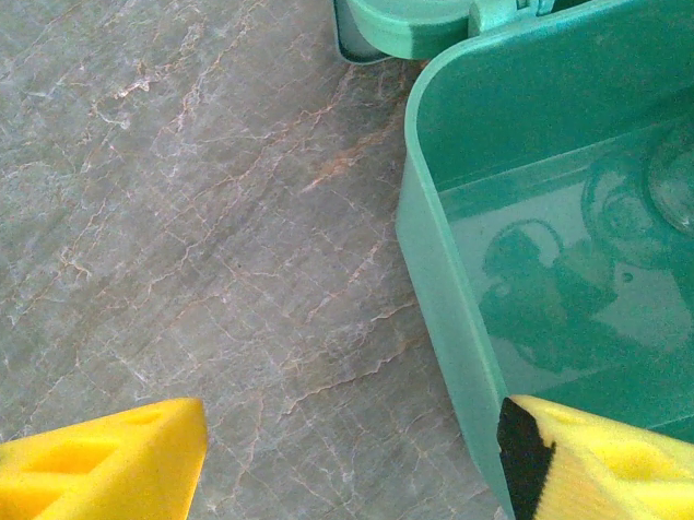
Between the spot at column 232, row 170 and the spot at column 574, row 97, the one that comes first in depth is the spot at column 574, row 97.
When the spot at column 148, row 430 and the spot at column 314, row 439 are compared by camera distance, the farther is the spot at column 314, row 439.
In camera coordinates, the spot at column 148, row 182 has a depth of 0.24 meters.
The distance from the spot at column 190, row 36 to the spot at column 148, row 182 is 0.09 meters.
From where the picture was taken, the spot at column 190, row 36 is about 0.25 meters away.
